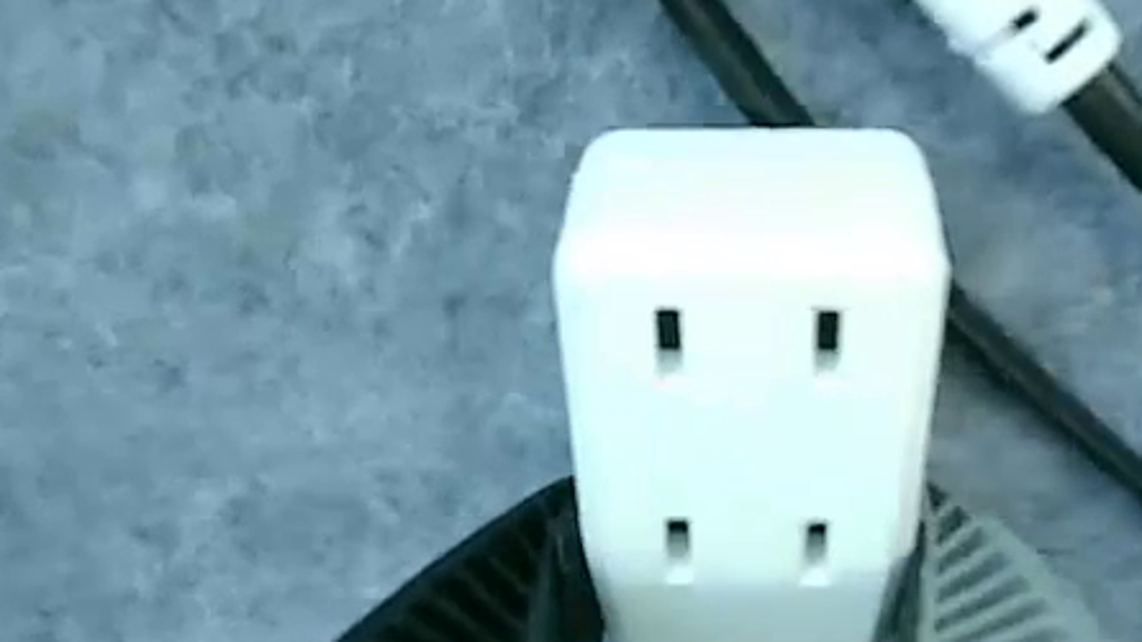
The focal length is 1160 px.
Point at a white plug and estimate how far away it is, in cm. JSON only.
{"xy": [753, 276], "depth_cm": 8.9}
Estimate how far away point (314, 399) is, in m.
0.120
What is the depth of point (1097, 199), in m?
0.109
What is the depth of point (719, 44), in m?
0.100
